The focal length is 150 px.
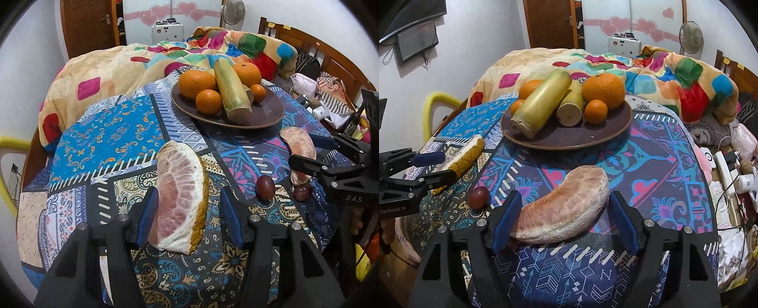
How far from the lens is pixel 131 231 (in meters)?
0.068

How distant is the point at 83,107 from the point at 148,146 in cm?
37.0

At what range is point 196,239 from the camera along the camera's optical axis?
0.343ft

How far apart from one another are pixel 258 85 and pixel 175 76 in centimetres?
24.4

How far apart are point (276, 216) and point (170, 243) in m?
0.104

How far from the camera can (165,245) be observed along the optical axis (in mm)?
101

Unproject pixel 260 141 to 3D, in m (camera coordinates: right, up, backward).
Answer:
(0.095, 0.015, -0.181)

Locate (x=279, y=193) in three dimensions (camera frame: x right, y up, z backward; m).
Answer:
(0.098, -0.045, -0.133)

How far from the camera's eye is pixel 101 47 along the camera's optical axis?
1.538 metres

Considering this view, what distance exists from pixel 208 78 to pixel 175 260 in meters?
0.228

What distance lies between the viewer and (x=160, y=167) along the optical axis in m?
0.147

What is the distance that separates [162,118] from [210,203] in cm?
13.9

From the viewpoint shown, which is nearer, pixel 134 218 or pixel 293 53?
pixel 134 218

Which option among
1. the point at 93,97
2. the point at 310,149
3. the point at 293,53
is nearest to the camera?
the point at 310,149

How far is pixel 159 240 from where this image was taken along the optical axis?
103mm

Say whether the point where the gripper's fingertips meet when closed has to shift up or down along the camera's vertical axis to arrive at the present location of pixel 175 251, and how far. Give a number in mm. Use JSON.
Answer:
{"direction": "down", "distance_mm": 46}

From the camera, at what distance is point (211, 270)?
3.58 inches

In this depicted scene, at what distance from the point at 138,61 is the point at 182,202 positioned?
1.789 feet

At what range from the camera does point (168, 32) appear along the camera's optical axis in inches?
46.46

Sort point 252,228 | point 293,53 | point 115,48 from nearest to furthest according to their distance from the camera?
point 252,228 < point 293,53 < point 115,48

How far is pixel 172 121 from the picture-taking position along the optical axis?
205mm

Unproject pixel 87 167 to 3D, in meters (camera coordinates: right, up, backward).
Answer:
(-0.134, -0.019, -0.157)

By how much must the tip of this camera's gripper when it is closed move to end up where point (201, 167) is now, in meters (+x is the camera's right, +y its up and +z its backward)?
(0.011, 0.021, -0.004)

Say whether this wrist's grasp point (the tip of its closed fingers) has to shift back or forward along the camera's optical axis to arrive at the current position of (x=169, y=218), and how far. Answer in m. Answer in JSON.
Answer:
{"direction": "back", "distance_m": 0.019}

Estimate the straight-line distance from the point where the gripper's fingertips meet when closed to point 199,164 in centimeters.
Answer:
2.6

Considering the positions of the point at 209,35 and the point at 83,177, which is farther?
the point at 209,35

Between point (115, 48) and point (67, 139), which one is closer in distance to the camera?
point (67, 139)
